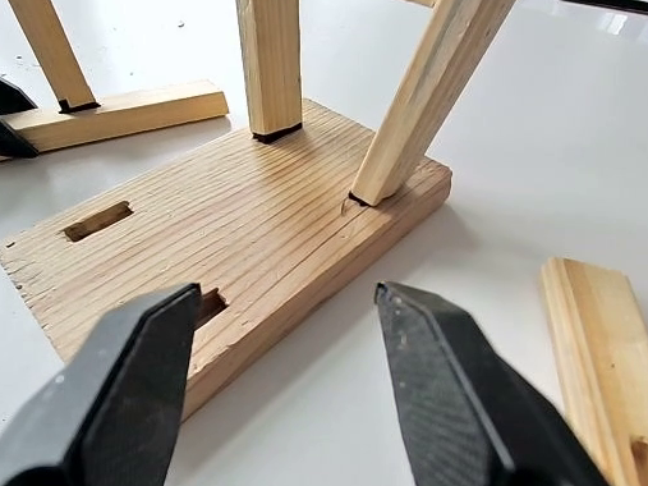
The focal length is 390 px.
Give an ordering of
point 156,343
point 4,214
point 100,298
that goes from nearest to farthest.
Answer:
1. point 156,343
2. point 100,298
3. point 4,214

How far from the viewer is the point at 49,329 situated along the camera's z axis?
0.493ft

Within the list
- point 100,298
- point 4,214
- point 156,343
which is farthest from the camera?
point 4,214

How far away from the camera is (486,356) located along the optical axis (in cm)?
6.5

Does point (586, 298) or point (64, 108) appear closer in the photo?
point (586, 298)

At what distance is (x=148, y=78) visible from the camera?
344mm

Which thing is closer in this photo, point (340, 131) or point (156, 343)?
point (156, 343)

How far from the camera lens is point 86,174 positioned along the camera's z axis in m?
0.257

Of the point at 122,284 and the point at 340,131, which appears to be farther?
the point at 340,131

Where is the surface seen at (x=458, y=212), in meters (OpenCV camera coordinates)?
(0.079, -0.017, 0.237)

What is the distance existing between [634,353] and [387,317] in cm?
12.8

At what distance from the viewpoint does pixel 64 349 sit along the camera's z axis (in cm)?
14.3

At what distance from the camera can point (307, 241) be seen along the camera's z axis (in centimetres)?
18.8

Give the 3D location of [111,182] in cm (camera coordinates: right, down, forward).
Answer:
(-14.0, -4.0, 25.3)

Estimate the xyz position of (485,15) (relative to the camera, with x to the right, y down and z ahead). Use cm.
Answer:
(5.7, -8.0, 14.8)

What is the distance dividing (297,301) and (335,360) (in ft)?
0.102

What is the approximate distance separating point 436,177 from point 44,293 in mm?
205

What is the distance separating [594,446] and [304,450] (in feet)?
0.335

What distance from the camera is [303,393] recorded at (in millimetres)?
157

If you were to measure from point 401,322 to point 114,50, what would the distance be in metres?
0.416

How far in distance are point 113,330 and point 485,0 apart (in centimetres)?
15.4

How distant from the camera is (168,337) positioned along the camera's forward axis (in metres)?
0.078

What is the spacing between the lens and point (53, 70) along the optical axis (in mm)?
257
